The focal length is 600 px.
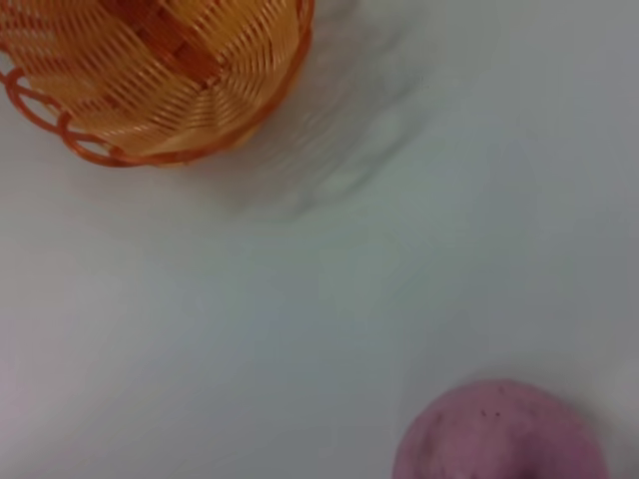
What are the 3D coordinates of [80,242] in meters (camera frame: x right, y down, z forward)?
(-0.137, 0.001, 0.339)

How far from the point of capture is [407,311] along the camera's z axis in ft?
0.99

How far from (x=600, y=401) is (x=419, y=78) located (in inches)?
7.17

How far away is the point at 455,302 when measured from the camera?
0.30m

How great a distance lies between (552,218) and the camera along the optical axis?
0.30 meters

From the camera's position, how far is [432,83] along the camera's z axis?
12.55 inches

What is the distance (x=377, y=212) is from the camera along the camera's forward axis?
1.028ft

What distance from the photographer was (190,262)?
1.068 feet

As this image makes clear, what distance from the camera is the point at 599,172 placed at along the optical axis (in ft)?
0.98

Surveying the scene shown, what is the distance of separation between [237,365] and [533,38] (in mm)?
228

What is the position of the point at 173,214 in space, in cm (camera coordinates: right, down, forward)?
(-8.4, -1.5, 33.3)

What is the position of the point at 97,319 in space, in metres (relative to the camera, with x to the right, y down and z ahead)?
(-0.124, 0.043, 0.329)

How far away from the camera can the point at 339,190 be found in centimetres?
31.9

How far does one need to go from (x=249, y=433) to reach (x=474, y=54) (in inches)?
8.93

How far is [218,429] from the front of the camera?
307 millimetres

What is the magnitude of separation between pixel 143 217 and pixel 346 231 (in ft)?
0.37

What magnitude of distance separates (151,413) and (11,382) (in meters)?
0.08

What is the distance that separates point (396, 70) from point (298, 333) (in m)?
0.15
